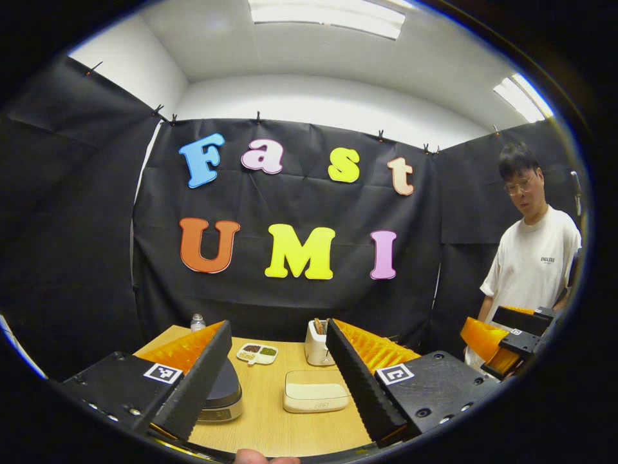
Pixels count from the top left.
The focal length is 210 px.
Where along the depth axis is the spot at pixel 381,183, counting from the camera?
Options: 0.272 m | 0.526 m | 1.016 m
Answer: 1.016 m
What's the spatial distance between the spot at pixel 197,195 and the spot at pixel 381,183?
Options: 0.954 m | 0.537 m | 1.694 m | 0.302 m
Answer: 0.954 m
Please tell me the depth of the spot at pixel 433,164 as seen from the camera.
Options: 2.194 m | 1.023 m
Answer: 1.023 m
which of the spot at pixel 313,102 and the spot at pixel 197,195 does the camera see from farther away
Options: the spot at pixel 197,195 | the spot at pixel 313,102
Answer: the spot at pixel 313,102
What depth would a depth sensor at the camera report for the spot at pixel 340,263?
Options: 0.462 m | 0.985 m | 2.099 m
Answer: 0.985 m
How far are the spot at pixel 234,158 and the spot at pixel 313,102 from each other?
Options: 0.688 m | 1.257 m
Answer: 0.688 m
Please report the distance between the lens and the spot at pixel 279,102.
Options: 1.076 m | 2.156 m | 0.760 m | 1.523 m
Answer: 1.076 m
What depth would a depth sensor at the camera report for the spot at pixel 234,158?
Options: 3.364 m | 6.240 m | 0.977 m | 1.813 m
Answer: 0.977 m
